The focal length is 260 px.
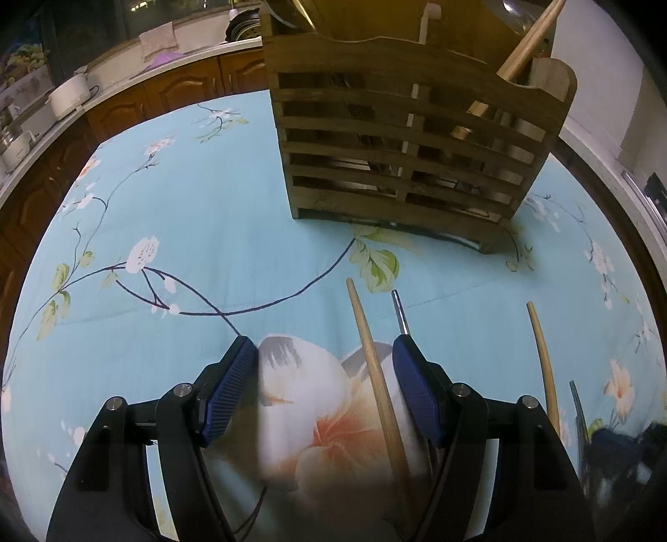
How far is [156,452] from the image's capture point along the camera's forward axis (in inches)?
3.39

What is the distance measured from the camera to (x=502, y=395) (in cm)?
10.0

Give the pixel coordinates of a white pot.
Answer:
[68, 98]

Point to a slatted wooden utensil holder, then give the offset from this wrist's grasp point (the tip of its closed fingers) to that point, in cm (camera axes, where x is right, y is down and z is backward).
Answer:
[408, 138], offset (4.2, -9.9, 2.5)

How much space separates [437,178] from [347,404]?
12.3cm

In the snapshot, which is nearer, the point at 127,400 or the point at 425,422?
the point at 425,422

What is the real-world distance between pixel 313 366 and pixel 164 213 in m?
0.164

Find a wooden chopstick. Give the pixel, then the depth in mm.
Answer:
(375, 375), 112 mm

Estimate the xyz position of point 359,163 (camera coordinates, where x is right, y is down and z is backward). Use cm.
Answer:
(2.0, -5.9, -12.9)

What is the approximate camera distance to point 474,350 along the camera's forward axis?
4.57 inches

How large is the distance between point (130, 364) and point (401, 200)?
0.184 metres

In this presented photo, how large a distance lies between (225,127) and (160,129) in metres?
0.133

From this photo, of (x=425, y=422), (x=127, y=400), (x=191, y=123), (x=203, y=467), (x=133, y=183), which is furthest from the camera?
(x=191, y=123)

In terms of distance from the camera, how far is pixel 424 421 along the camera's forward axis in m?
0.073

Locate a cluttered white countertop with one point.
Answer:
[123,85]

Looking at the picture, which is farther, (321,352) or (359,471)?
(321,352)

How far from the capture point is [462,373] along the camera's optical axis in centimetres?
11.0

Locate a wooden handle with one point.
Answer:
(529, 42)

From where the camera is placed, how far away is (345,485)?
0.084 meters

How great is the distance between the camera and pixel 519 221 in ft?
0.555

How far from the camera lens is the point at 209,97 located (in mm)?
833

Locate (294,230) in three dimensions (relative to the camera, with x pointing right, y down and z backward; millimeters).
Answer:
(-17, -27, -161)
